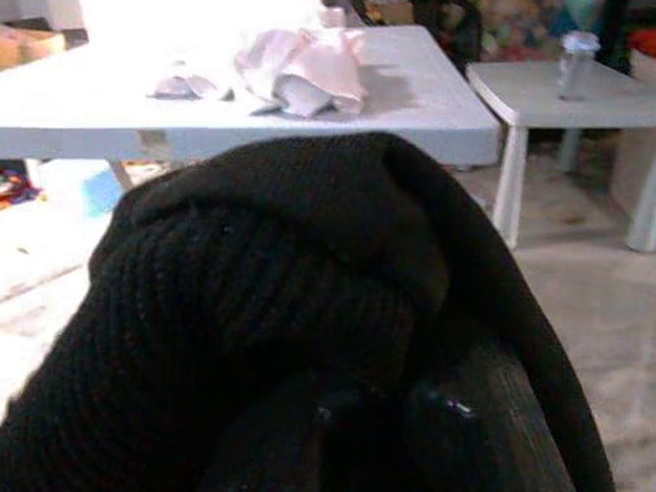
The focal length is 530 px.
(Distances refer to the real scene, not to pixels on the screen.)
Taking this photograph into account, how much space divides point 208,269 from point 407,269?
2.3cm

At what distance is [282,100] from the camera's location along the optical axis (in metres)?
0.58

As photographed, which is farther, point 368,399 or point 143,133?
point 143,133

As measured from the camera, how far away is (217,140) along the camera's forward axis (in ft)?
1.83

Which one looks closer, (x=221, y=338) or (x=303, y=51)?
(x=221, y=338)

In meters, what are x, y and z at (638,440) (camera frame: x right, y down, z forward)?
(0.584, 0.366, 1.023)

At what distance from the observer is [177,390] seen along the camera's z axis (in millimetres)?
60

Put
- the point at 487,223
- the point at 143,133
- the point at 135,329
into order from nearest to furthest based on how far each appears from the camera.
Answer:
the point at 135,329
the point at 487,223
the point at 143,133

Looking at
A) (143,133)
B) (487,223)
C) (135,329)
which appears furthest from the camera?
(143,133)

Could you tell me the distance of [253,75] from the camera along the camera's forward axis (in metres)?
0.58

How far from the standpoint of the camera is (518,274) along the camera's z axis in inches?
3.49

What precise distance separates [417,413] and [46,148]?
0.63m

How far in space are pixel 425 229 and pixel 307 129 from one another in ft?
1.59

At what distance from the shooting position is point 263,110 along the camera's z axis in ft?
1.90

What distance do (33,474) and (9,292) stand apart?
5.447 feet

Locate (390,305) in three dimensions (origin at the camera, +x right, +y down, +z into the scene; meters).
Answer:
(0.007, 0.007, 0.061)

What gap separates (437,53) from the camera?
33.53 inches

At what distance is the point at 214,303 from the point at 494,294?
1.72 inches

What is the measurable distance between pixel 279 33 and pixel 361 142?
536mm

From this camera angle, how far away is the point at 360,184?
64 millimetres

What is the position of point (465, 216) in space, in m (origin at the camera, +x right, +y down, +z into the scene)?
(0.020, -0.005, 0.079)

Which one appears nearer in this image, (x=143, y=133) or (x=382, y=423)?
(x=382, y=423)

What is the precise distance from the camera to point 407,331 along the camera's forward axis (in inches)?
2.46
